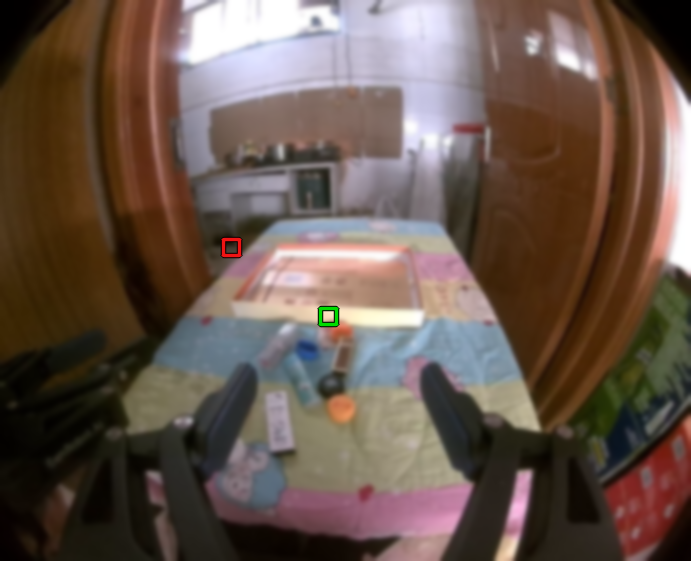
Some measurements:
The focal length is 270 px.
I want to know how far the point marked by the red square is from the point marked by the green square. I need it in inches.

That's roughly 80.5 inches.

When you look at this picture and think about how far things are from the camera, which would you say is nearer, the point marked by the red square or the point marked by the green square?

Going with the point marked by the green square.

